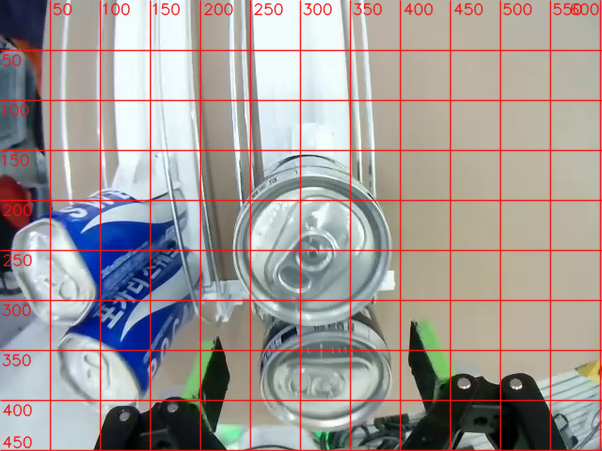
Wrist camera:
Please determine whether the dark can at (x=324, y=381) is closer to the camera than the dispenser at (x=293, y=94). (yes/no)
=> Yes
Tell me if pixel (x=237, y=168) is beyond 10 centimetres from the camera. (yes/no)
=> Yes
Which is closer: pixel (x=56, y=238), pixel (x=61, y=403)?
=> Pixel (x=56, y=238)
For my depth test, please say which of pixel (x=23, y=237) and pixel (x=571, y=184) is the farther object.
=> Pixel (x=571, y=184)
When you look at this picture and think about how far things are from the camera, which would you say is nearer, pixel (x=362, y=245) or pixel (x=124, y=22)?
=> Pixel (x=362, y=245)
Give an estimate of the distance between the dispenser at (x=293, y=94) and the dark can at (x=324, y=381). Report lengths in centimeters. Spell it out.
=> Nineteen centimetres
